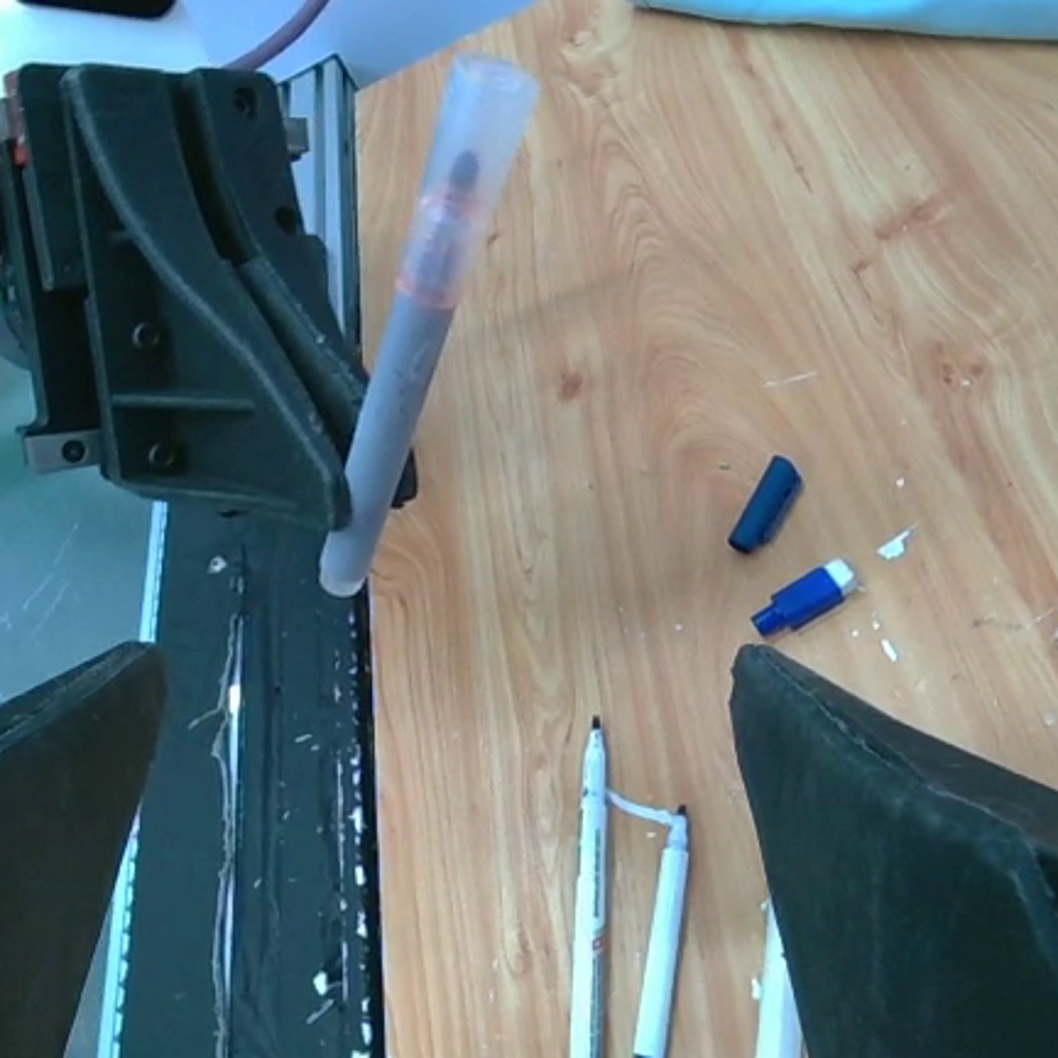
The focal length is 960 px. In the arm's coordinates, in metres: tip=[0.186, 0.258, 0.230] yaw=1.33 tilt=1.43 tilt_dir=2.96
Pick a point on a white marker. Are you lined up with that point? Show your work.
White marker: pixel (652, 1027)
Spot straight below the gripper: (714, 917)
Gap right in the image ≈ -0.023 m
Gap up in the image ≈ -0.033 m
Image right, in the arm's axes = (cos(yaw), sin(yaw)) = (cos(1.33), sin(1.33)) = (0.238, 0.971)
Image up, in the arm's axes = (-sin(yaw), cos(yaw)) = (-0.971, 0.238)
Move = gap right × image right + gap up × image up = -0.023 × (0.238, 0.971) + (-0.033) × (-0.971, 0.238) = (0.027, -0.030) m
Goal = tip + move = (0.186, 0.258) + (0.027, -0.030) = (0.213, 0.228) m
Length of the move = √(0.027² + (-0.030)²) = 0.040 m
Lined up (within 0.02 m)? 0.040 ≥ 0.02, so no
